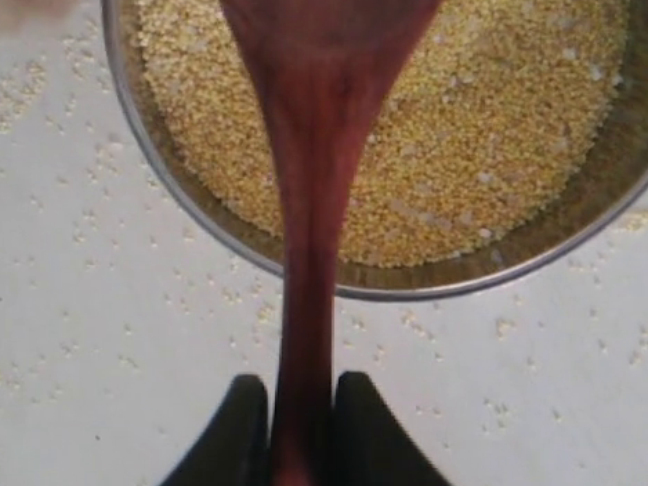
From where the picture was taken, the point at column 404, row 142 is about 18 cm away.
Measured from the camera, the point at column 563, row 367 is 22 cm away.
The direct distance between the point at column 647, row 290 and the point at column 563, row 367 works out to 4 cm.
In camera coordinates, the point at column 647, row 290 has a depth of 22 cm.
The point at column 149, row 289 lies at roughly 25 cm from the camera.
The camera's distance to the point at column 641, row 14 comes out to 17 cm.
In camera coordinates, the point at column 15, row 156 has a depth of 25 cm.
